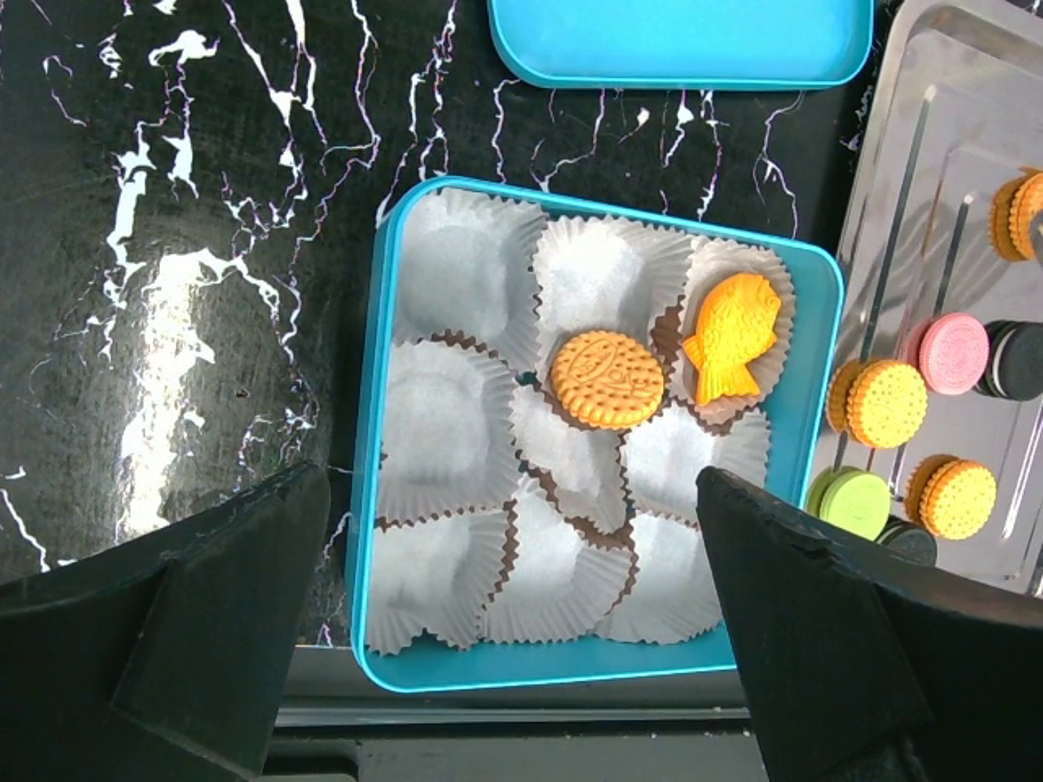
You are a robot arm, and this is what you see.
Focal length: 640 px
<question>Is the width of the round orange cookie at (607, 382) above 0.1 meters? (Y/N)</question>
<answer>N</answer>
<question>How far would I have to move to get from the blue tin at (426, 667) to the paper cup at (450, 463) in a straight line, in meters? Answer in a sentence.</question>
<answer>The 3D distance between the blue tin at (426, 667) and the paper cup at (450, 463) comes to 0.080 meters.</answer>
